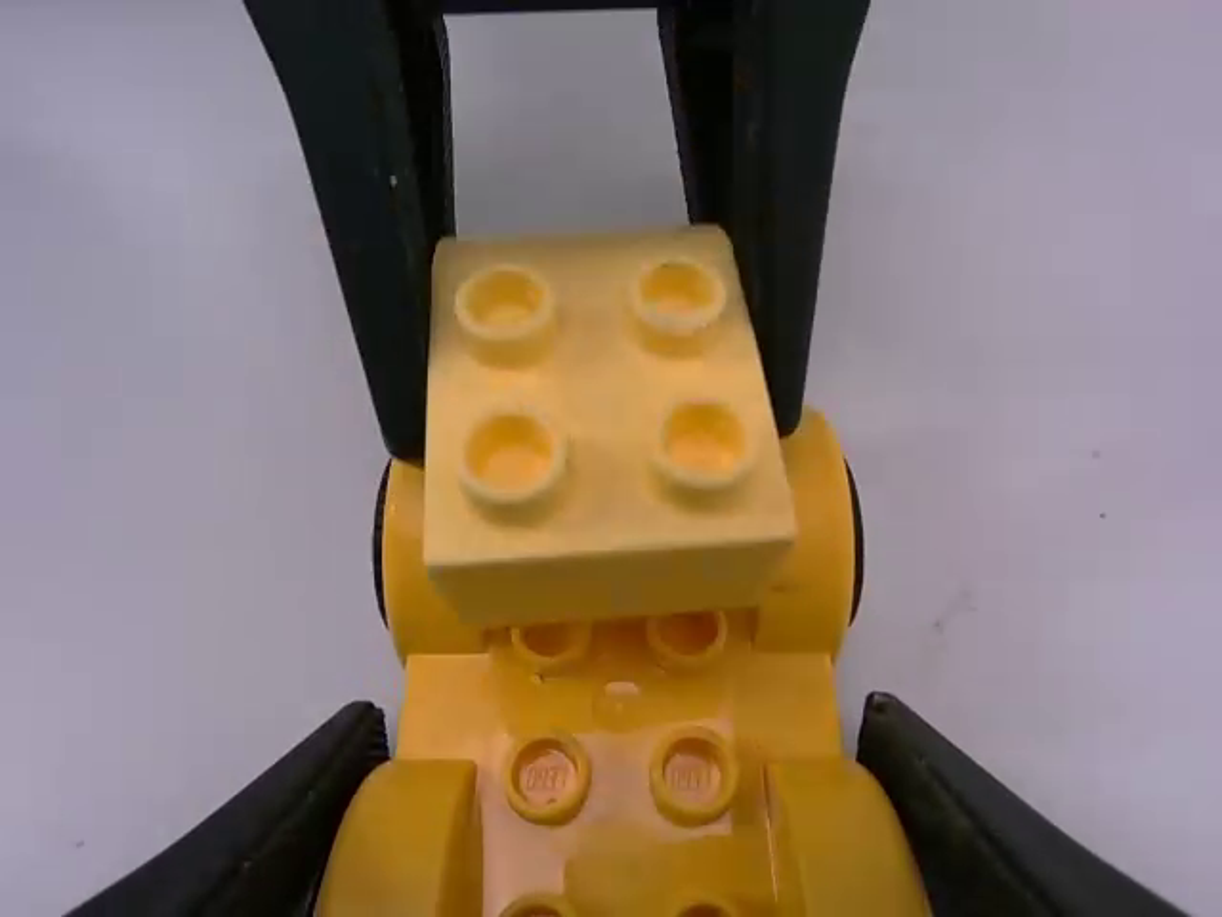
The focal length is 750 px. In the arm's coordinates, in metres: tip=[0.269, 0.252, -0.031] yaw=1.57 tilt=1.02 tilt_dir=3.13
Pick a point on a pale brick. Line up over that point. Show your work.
Pale brick: pixel (608, 413)
Going straight down, the gripper lands at: (618, 741)
Gap right in the image ≈ 0.000 m
Gap up in the image ≈ 0.021 m
Image right, in the arm's axes = (cos(yaw), sin(yaw)) = (cos(1.57), sin(1.57)) = (0.001, 1.000)
Image up, in the arm's axes = (-sin(yaw), cos(yaw)) = (-1.000, 0.001)
Move = gap right * image right + gap up * image up = 0.000 * (0.001, 1.000) + 0.021 * (-1.000, 0.001) = (-0.021, 0.000) m
Target = tip + move = (0.269, 0.252) + (-0.021, 0.000) = (0.248, 0.252) m
Length of the move = sqrt((-0.021)^2 + 0.000^2) = 0.021 m
Already lined up (within 0.02 m)? 0.021 >= 0.02, so no
